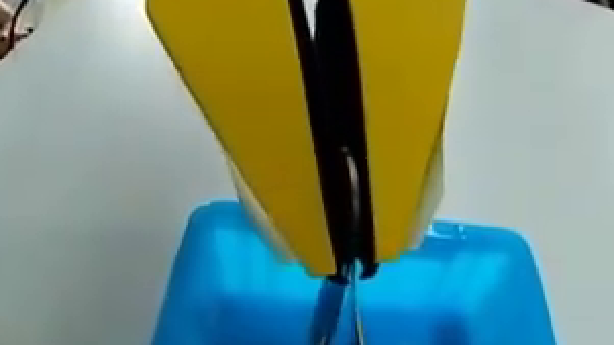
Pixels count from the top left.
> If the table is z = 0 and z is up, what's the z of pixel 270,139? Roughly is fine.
5 inches
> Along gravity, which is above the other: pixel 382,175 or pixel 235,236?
pixel 382,175
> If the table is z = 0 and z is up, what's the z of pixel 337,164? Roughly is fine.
5 inches
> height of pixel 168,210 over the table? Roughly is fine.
0 inches
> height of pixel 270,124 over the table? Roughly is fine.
5 inches
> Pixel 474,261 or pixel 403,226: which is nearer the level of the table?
pixel 474,261
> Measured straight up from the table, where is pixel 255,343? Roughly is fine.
0 inches
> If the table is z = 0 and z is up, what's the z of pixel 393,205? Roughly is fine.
5 inches
